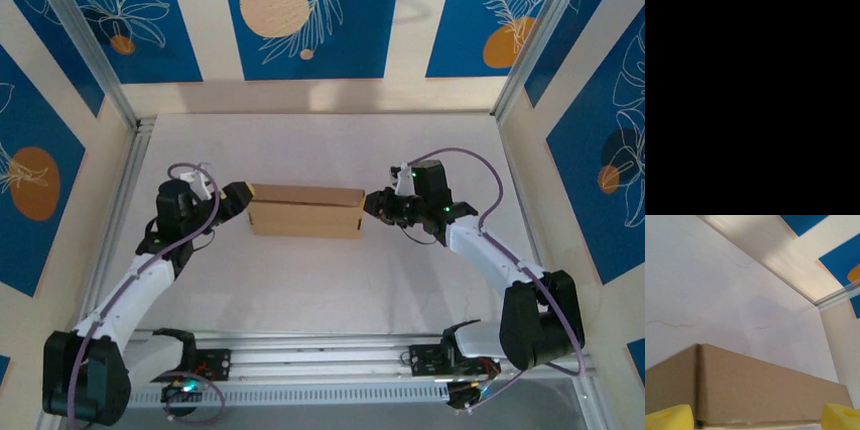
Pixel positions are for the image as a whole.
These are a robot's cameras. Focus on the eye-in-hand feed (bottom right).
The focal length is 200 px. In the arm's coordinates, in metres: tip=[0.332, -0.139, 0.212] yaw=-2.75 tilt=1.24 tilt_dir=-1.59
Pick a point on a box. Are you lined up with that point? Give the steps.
Box: at (758, 388)
Going straight down, the gripper lands at: (714, 424)
Offset right in the picture ≈ 0.039 m
Offset up in the picture ≈ 0.031 m
Picture right, in the arm's axes = (cos(yaw), sin(yaw)) = (cos(-2.75), sin(-2.75)) = (-0.924, -0.382)
Picture up, in the arm's axes = (-sin(yaw), cos(yaw)) = (0.382, -0.924)
Move = offset right × picture right + offset up × picture up = 0.039 × (-0.924, -0.382) + 0.031 × (0.382, -0.924) = (-0.024, -0.044) m
Goal = tip + move = (0.332, -0.139) + (-0.024, -0.044) = (0.308, -0.183) m
Distance to move = √((-0.024)² + (-0.044)²) = 0.050 m
Lined up (within 0.02 m)? 0.050 ≥ 0.02, so no
